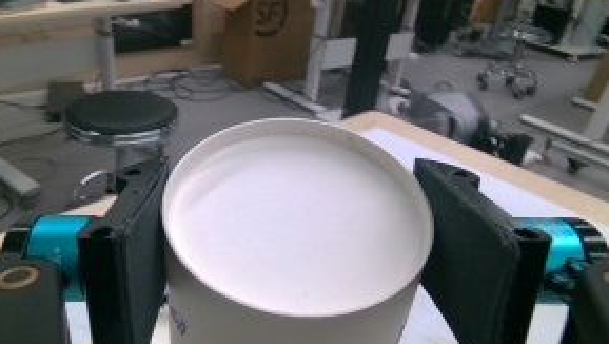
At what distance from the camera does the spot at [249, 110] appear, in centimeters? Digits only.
244.1
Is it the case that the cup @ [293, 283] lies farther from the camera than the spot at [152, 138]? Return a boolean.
False
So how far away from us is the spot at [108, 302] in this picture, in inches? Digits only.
2.8
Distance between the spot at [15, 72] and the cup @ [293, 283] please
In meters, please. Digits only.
1.966
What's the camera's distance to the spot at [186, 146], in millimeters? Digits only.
1995
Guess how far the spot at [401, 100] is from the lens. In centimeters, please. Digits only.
266.3
